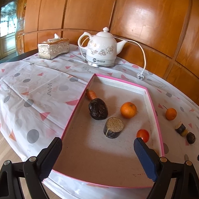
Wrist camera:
Q1. I'm curious how wide the cut dark cylinder near (114, 129) is. Measure in inches.
A1. around 1.3 inches

Q2. Compute the depth of the white electric kettle near (102, 51) in camera coordinates. Measure in inches.
A2. around 15.0 inches

